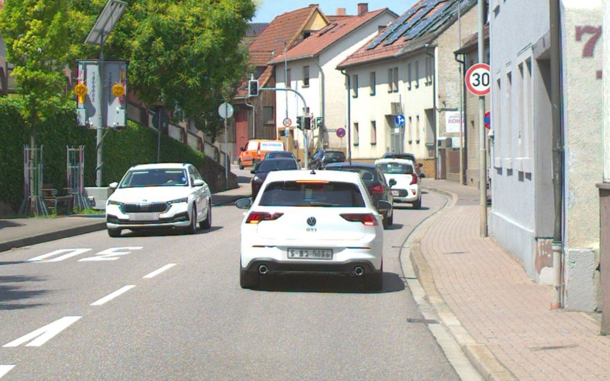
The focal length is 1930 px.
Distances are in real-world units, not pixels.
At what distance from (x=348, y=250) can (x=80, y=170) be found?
29.8 meters

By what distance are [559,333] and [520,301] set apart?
3.98m

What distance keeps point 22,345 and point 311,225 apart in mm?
7006

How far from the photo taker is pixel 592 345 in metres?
15.6

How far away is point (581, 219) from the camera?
2003 centimetres

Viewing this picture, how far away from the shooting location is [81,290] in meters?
23.4

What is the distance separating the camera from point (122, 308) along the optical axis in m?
20.2

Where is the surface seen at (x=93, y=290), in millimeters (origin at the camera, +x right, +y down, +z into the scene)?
(-2560, 1200, 23354)

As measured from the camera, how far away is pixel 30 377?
13.7m

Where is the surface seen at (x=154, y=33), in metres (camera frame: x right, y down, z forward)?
(-4.75, -4.94, 61.08)

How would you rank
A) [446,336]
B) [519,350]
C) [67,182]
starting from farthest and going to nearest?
[67,182] → [446,336] → [519,350]

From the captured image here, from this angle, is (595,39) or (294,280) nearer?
(595,39)

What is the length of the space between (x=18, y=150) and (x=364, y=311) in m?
26.4

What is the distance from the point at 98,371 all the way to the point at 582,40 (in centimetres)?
758

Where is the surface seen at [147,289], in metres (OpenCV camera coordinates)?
(-1.88, 1.17, 23.08)

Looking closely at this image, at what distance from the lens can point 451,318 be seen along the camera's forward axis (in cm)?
1986

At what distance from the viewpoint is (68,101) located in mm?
45840

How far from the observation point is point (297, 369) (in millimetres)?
14567

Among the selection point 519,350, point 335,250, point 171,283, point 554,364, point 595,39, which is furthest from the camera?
point 171,283

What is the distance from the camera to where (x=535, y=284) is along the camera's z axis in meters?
24.1

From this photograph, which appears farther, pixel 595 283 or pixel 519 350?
pixel 595 283

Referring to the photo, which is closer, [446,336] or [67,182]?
[446,336]

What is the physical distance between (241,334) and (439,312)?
370cm
